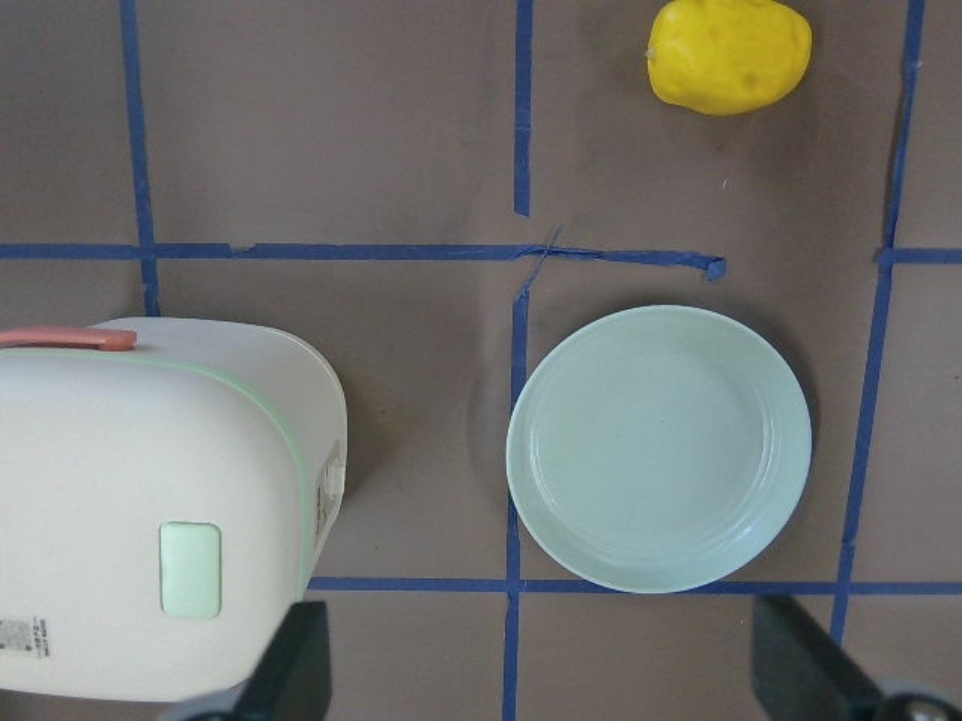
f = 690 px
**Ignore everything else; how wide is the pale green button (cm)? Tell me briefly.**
Around 2.5 cm, I'd say.

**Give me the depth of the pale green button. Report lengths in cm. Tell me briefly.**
Looks like 29.7 cm.

